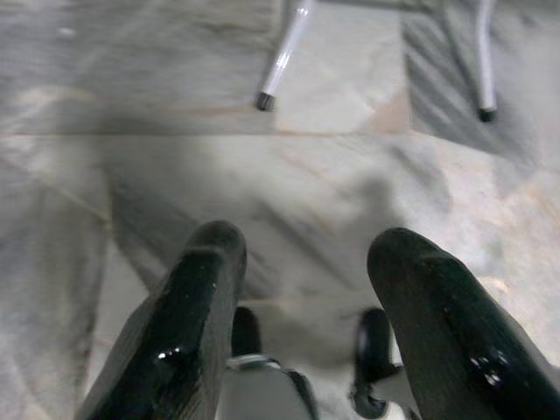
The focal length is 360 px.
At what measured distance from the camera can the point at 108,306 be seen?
60.2cm

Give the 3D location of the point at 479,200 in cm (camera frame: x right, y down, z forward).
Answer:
(41.8, -1.8, 77.1)

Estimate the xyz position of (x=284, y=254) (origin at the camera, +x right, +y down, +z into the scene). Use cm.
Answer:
(-0.4, 8.5, 67.1)

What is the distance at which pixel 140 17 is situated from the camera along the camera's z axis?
33.59 inches

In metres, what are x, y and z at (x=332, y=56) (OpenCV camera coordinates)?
(0.097, -0.326, 0.760)

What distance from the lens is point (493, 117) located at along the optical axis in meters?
0.819

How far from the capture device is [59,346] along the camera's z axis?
0.579 meters

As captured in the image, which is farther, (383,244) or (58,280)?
(58,280)

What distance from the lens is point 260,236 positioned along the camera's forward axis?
2.194 feet

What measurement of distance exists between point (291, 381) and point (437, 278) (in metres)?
0.254

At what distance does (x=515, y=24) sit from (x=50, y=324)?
3.889ft

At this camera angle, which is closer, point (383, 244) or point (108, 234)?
point (383, 244)

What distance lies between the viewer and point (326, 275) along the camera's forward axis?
67.8 cm

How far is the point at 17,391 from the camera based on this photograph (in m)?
0.560

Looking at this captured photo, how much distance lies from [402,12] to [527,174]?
470 mm

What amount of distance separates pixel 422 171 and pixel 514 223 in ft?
0.796

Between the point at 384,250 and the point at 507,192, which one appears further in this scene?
the point at 507,192

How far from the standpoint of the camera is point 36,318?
0.577 meters

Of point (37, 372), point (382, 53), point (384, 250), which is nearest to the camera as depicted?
point (384, 250)

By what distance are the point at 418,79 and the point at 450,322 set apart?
839 mm

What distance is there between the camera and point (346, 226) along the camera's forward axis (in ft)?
2.298

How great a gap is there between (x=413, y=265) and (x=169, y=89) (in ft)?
2.696

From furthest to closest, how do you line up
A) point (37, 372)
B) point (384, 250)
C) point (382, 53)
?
point (382, 53) → point (37, 372) → point (384, 250)
